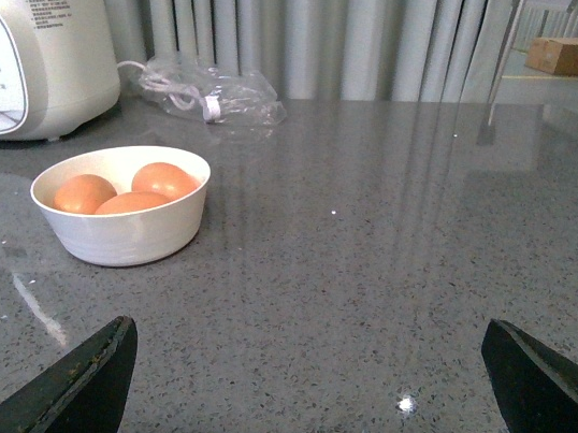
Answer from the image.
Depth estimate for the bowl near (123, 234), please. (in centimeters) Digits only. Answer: 25.3
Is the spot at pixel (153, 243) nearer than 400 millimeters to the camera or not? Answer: Yes
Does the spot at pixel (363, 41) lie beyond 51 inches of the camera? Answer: No
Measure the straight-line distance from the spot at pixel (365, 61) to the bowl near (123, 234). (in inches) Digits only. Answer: 21.6
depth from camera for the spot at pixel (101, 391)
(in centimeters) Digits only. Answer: 8.0
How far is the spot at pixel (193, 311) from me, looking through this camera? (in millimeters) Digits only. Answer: 245
